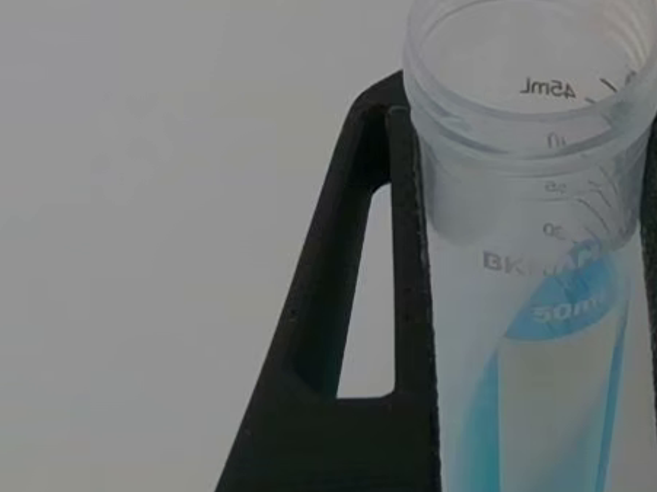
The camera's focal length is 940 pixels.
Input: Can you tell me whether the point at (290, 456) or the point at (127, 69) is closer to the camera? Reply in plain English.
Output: The point at (290, 456) is closer to the camera.
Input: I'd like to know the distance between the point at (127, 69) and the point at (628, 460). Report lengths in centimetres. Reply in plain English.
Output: That's roughly 23.8 centimeters.
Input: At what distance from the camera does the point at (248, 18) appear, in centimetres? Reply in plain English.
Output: Approximately 38.0 centimeters.
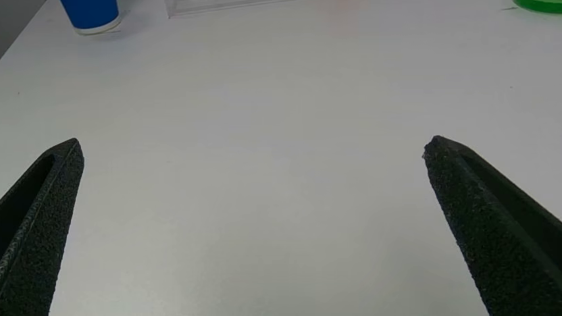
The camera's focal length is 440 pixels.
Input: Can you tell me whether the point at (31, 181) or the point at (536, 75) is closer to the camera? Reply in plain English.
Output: The point at (31, 181) is closer to the camera.
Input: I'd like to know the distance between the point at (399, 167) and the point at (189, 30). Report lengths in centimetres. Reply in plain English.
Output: That's roughly 30.7 centimeters.
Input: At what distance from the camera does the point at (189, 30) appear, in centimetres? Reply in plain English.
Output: Approximately 49.7 centimeters.
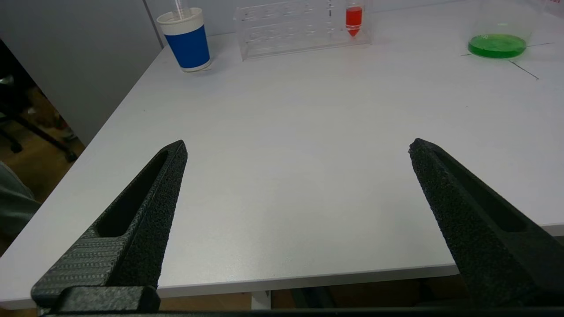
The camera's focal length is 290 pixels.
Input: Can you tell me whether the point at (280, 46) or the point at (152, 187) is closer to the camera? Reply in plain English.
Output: The point at (152, 187) is closer to the camera.
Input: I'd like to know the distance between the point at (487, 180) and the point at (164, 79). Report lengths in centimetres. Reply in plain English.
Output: That's roughly 51.0 centimeters.
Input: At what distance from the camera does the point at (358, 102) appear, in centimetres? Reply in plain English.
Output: Approximately 37.9 centimeters.
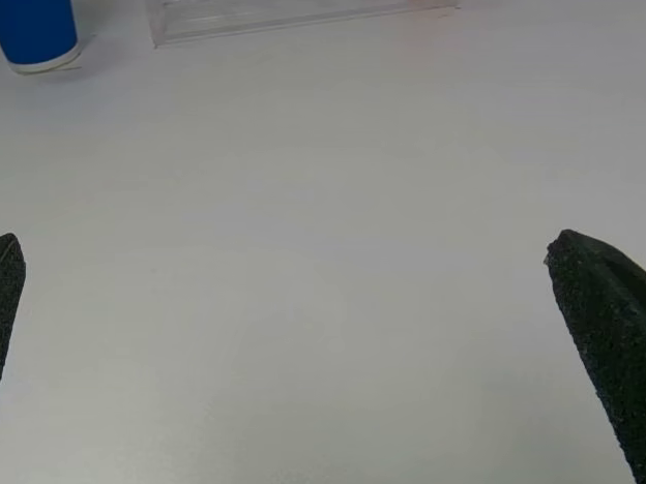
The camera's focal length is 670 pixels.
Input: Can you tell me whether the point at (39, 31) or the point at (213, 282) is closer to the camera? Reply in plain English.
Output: The point at (213, 282) is closer to the camera.
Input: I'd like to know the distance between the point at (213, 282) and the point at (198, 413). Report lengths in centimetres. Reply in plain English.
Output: That's roughly 7.5 centimeters.
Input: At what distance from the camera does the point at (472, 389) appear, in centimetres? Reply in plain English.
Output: Approximately 26.0 centimeters.
